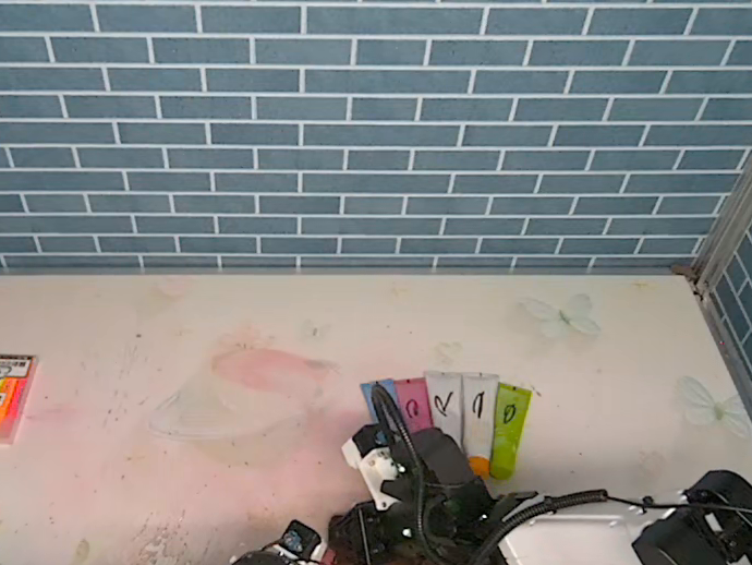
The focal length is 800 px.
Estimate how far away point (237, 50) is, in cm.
98.4
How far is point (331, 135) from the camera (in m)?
1.078
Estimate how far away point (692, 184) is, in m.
1.150
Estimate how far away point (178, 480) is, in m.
1.009
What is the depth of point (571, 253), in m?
1.256
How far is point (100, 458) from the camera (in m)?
1.040
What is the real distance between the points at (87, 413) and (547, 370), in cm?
63.6
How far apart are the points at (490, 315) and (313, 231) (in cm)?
29.5
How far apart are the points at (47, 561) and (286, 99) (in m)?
0.641
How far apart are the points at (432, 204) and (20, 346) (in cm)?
62.4
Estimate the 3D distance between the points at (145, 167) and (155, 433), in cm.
37.0
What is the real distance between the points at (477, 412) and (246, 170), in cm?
45.9
